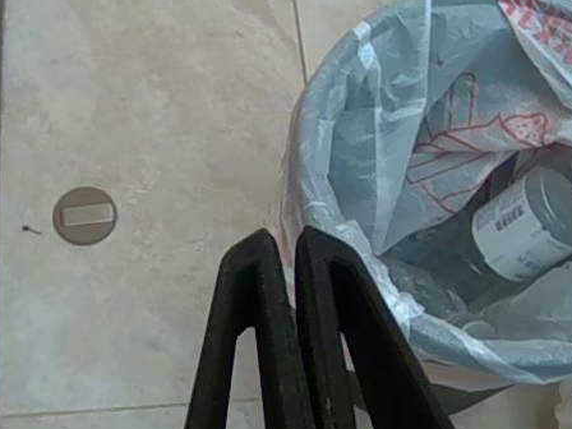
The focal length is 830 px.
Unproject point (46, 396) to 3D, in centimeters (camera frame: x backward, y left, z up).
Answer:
(-66.7, 20.0, -15.1)

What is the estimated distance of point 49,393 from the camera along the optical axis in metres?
0.668

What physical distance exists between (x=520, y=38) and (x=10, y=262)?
0.448m

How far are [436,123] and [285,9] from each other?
13.99 inches

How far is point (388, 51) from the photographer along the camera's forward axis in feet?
1.783

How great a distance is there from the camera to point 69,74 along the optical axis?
2.695 feet

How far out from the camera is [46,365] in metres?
0.678

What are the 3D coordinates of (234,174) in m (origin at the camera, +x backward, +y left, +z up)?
(-0.797, 0.052, 0.037)

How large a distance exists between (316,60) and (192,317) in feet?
0.994

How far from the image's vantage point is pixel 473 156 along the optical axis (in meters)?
0.594

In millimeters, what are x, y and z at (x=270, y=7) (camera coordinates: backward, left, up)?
(-891, 21, 214)

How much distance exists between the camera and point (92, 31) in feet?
2.794

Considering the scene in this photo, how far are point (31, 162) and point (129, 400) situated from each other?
247 millimetres

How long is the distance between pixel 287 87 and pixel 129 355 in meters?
0.321

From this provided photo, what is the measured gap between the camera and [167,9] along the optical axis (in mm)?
877

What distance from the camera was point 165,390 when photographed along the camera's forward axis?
2.259 ft

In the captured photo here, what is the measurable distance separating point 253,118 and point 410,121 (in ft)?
0.932

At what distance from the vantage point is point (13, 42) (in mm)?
829
